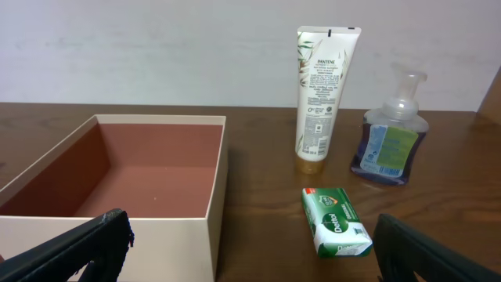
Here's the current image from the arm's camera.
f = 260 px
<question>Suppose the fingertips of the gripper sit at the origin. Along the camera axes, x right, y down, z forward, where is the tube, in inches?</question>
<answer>(3.8, -6.1, 8.7)</answer>
